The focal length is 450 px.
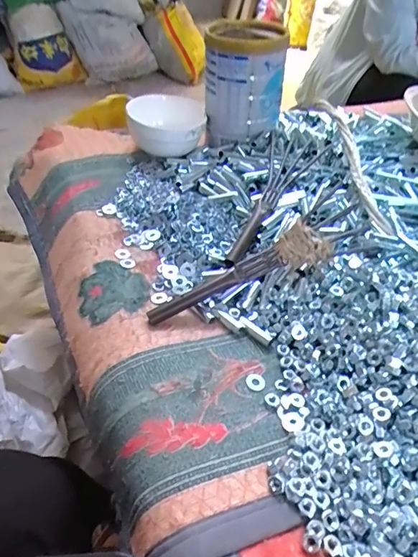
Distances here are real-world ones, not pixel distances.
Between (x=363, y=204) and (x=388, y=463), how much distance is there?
36.1cm

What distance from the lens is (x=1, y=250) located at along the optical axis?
119.2 centimetres

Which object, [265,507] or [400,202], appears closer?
[265,507]

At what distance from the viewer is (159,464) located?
1.184ft

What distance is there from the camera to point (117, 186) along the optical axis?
664 mm

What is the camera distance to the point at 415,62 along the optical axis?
117.9 cm

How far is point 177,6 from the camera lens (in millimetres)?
2343

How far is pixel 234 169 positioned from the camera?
656 mm

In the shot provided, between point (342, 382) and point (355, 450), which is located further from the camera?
point (342, 382)

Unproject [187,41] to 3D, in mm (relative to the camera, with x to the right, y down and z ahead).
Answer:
(-124, -1345, 2542)

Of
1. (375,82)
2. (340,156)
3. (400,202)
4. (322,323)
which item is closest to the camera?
(322,323)

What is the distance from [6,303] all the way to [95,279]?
0.621 m

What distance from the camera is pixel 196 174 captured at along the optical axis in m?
0.663

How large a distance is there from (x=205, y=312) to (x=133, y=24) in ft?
7.506

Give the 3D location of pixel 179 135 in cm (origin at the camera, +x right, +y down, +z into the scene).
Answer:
(-4.6, -22.4, 70.3)

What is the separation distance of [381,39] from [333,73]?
0.194m

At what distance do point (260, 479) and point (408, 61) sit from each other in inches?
47.52

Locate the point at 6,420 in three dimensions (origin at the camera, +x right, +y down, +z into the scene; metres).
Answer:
(-0.314, 0.220, 0.696)

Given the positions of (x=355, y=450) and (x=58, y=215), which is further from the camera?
(x=58, y=215)

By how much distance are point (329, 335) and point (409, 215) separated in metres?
0.284

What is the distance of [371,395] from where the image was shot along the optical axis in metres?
0.397

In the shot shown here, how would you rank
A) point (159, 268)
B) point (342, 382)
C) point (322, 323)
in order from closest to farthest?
point (342, 382) < point (322, 323) < point (159, 268)

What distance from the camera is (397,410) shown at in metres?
0.381
